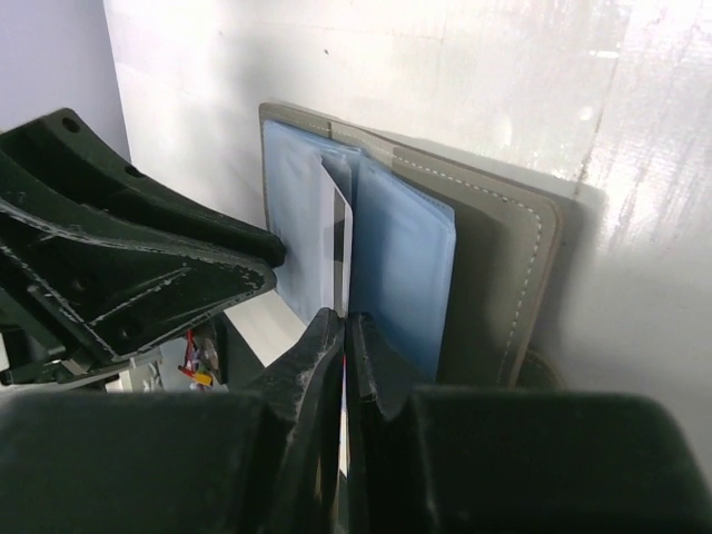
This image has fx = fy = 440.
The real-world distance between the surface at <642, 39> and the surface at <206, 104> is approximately 261 millimeters.
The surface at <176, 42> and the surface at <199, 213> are 176 millimeters apart.
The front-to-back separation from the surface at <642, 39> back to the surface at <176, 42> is 224 millimeters.
